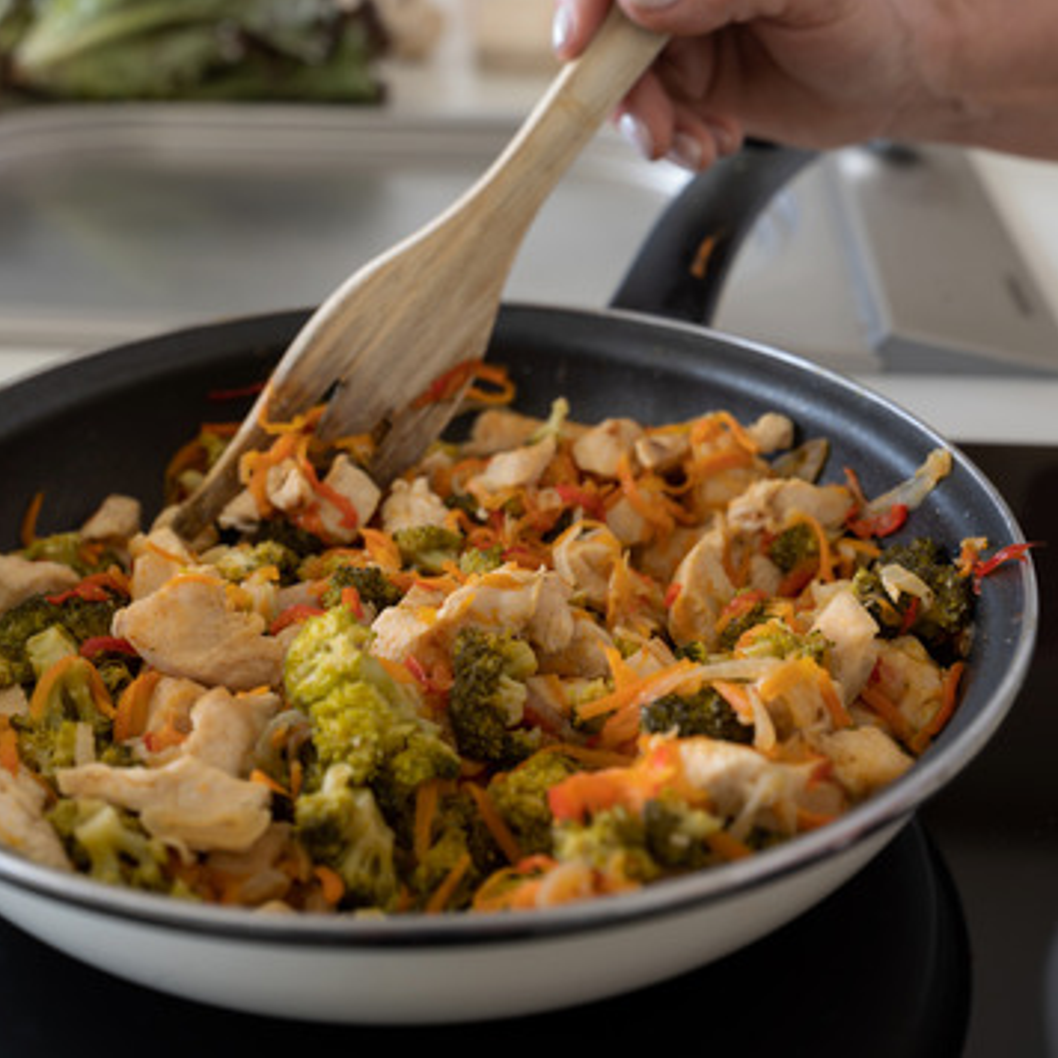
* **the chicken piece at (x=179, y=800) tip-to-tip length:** 4.2 cm
